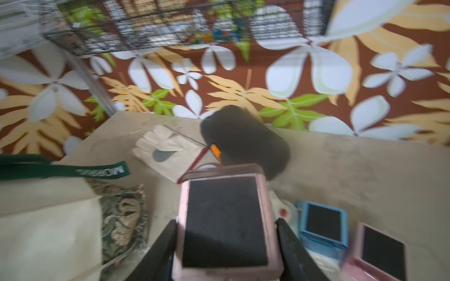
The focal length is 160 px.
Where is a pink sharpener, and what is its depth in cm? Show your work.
Pixel: (224, 194)
Opposite edges: (177, 222), (275, 222)
Span in the image = 275 - 177 = 98 px
Real span ≈ 5.4 cm
Depth = focal length × real span / span in the image = 160 × 5.4 / 98 = 8.8 cm
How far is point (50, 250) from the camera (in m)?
0.218
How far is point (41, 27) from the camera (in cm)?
42.5
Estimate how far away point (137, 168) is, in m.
0.480
